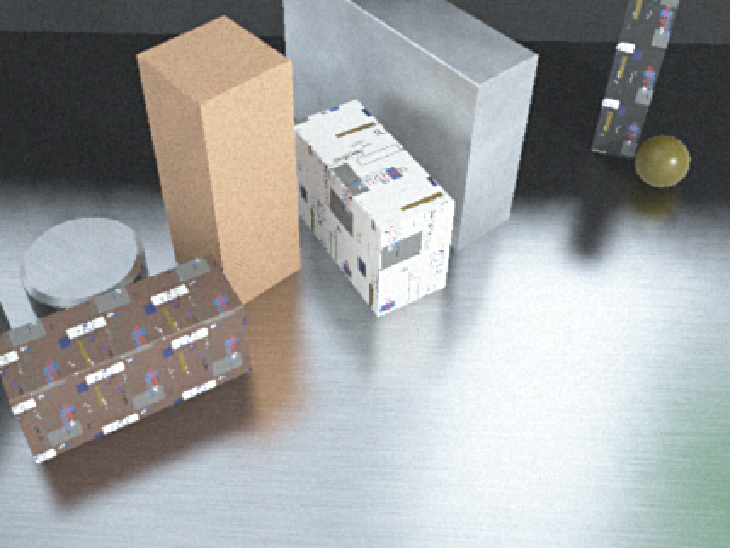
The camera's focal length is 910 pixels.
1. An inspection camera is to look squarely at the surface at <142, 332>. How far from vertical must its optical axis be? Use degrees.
0
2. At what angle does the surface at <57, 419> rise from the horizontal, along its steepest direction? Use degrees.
90
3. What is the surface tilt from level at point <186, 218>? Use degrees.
90
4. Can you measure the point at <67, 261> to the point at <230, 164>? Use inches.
6.1
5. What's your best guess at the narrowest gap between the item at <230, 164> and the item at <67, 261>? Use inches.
0.8
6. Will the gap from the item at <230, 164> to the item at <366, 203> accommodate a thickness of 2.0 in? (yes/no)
No.
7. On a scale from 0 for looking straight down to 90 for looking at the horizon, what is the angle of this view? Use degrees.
42
